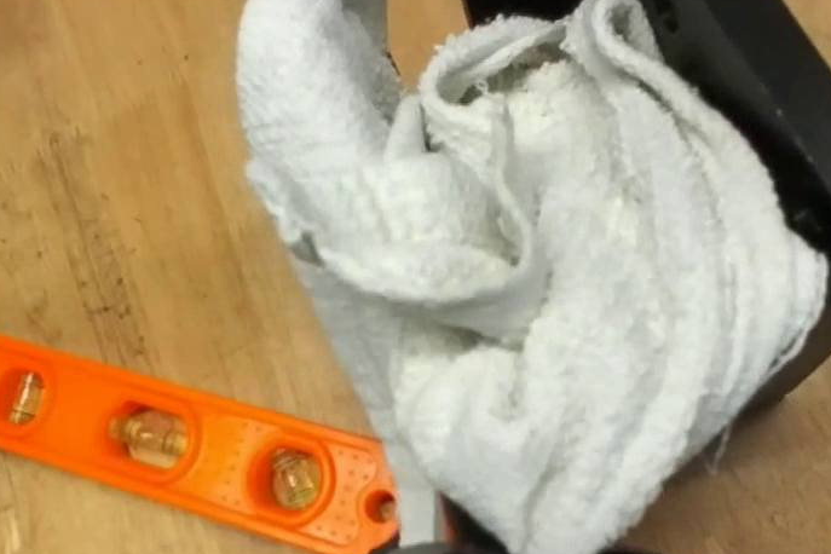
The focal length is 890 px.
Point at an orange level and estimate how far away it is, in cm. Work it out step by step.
Pixel: (288, 478)
Opposite edges: (137, 492), (172, 384)
Span in pixels = √((172 − 137)² + (492 − 384)²) = 114 px
Actual span ≈ 3.9 cm
Depth = focal length × actual span / span in pixels = 890 × 3.9 / 114 = 30.4 cm
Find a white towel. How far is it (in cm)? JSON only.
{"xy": [561, 275], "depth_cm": 13.6}
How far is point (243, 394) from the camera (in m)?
0.32
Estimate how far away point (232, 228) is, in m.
0.33
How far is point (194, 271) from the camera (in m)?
0.33
